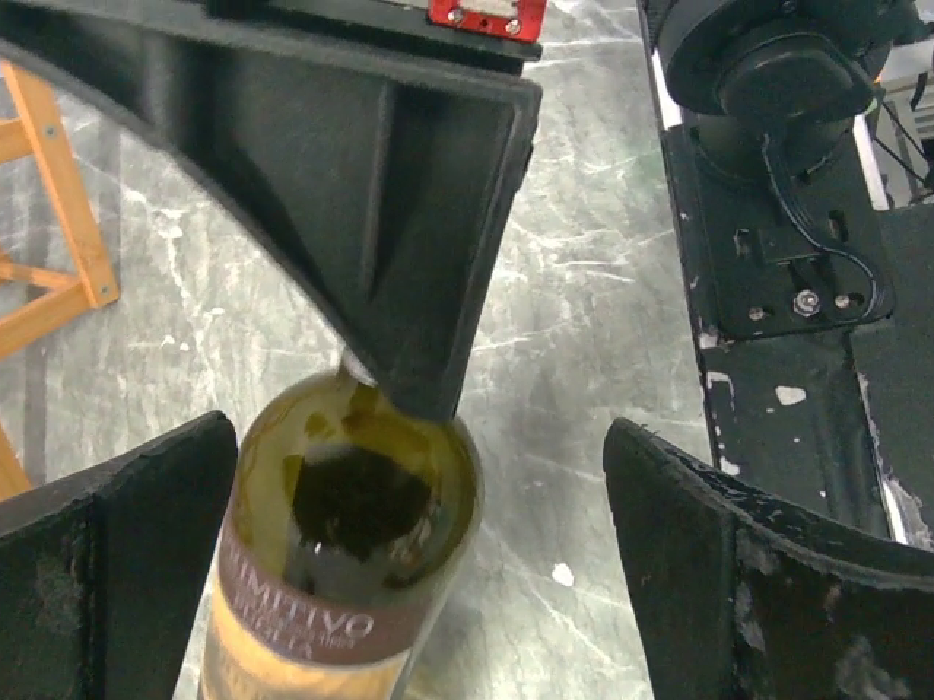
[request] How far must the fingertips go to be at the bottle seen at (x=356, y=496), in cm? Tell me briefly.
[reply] The distance separating the bottle seen at (x=356, y=496) from the fingertips is 2.5 cm.
